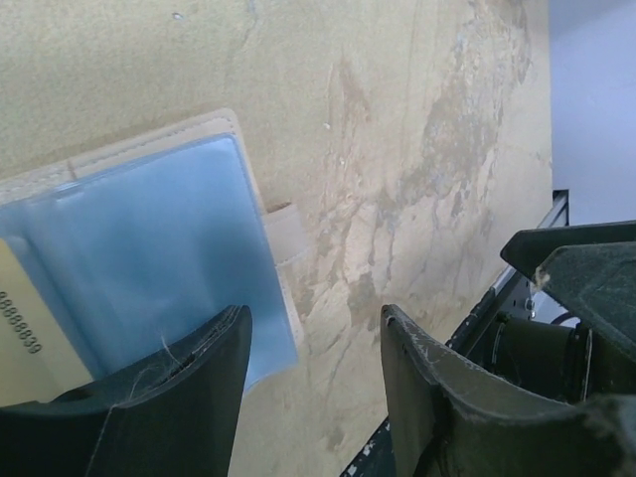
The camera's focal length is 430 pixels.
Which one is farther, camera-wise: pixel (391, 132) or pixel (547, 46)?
pixel (547, 46)
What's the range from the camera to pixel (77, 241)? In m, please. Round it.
0.11
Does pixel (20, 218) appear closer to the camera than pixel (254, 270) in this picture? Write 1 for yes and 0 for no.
1
